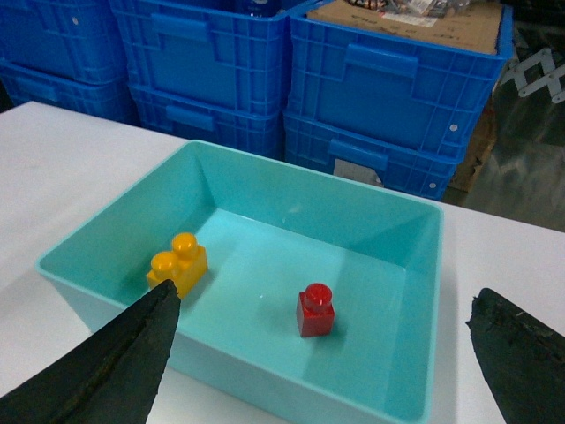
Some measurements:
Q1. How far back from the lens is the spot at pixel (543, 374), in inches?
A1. 2.9 in

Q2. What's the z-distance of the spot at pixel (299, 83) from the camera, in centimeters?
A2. 59.1 cm

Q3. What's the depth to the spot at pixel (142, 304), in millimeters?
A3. 88 mm

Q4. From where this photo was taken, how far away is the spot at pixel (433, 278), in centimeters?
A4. 30.4 cm

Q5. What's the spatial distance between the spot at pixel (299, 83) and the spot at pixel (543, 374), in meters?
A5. 0.580 m

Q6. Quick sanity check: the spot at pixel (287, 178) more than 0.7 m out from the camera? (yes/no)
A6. no

